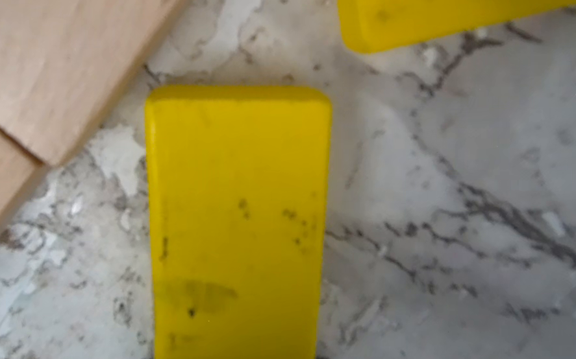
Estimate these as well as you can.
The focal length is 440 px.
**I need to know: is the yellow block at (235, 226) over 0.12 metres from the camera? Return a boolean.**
False

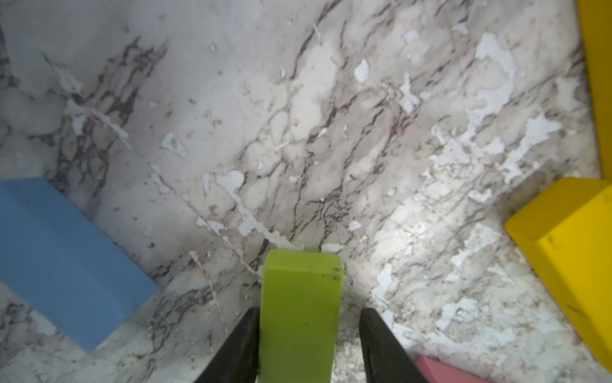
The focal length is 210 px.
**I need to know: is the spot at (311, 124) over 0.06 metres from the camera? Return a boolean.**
True

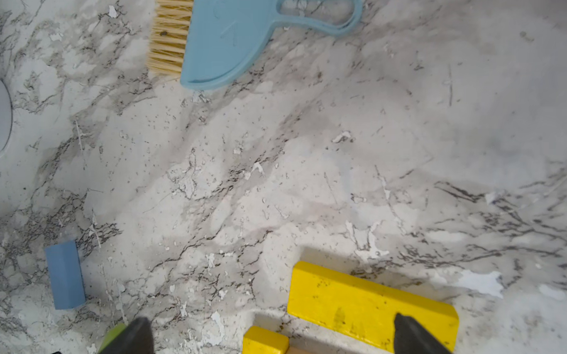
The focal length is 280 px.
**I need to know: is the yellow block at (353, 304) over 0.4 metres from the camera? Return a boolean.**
False

